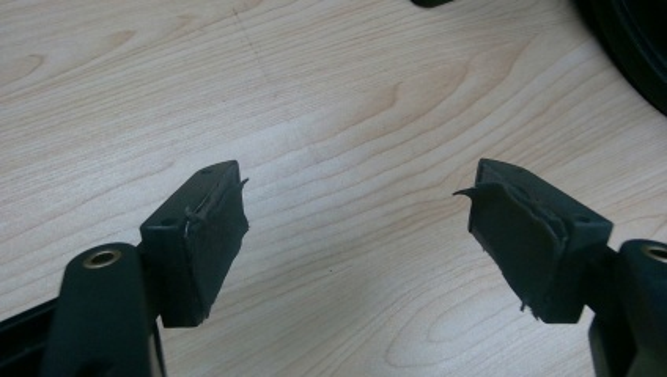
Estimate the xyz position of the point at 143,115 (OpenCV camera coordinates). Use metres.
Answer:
(-0.104, -0.040, 0.186)

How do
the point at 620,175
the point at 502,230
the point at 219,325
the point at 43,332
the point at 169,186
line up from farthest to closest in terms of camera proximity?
the point at 620,175
the point at 169,186
the point at 219,325
the point at 502,230
the point at 43,332

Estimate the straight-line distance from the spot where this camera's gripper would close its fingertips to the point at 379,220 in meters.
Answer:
0.066

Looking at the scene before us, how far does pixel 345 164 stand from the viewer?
0.606 ft

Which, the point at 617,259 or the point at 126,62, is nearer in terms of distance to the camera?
the point at 617,259

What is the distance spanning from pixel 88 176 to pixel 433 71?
0.202m

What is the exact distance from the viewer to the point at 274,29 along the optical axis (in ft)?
0.703

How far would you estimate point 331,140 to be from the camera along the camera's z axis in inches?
7.45

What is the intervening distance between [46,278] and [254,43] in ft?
0.537

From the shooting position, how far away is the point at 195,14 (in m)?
0.213

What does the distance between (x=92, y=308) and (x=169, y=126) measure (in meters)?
0.147

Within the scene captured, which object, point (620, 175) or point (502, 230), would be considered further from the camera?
point (620, 175)

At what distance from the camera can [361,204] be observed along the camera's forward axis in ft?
0.582

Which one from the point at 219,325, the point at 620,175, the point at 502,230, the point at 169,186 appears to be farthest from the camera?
the point at 620,175

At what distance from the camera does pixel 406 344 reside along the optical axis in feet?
0.508

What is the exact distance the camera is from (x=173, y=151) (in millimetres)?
180

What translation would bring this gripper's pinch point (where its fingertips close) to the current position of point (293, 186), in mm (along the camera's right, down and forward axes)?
(-31, -3, 67)

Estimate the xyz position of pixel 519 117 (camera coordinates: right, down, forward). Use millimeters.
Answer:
(112, -43, 204)

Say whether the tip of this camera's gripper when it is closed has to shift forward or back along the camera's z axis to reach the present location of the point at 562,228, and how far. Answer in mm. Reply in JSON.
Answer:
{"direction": "back", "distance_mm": 42}

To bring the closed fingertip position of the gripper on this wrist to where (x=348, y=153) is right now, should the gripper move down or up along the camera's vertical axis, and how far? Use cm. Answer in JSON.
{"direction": "up", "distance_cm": 2.1}

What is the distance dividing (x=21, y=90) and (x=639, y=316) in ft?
0.881

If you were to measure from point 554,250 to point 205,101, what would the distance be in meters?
0.181

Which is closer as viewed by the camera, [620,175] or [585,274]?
[585,274]

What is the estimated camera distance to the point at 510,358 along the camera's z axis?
156 millimetres

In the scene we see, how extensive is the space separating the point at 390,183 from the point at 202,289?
124 millimetres

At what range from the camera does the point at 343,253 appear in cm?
16.8

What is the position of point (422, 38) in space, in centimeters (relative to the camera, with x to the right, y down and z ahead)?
(5.7, -9.8, 22.0)
